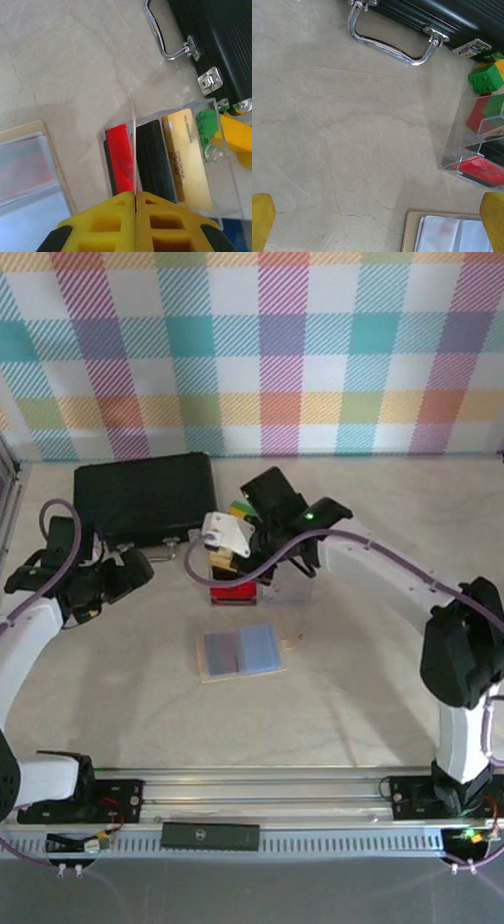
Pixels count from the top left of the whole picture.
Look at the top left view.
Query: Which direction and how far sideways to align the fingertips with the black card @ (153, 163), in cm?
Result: right 1.9 centimetres
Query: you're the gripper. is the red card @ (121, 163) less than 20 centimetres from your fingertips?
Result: yes
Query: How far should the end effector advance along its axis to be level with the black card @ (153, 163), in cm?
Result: 10.0 centimetres
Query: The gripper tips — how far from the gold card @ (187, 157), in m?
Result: 0.103 metres
